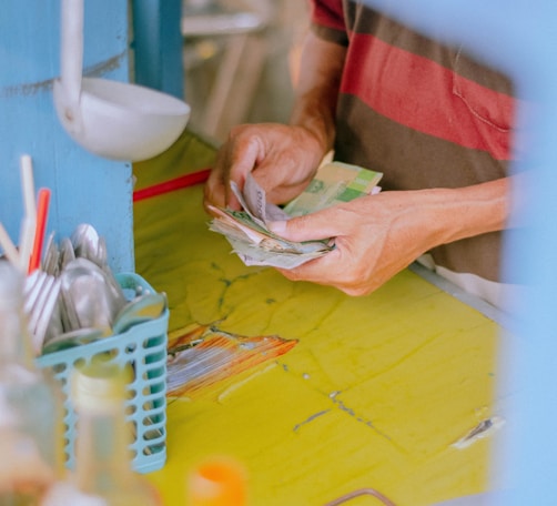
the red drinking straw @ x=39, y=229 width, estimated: 0.7 centimetres
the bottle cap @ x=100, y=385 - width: 3.4 centimetres
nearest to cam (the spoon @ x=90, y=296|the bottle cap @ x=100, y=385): the bottle cap
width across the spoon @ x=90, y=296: 4.1 centimetres
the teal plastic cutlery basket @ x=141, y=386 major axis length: 15.8 centimetres
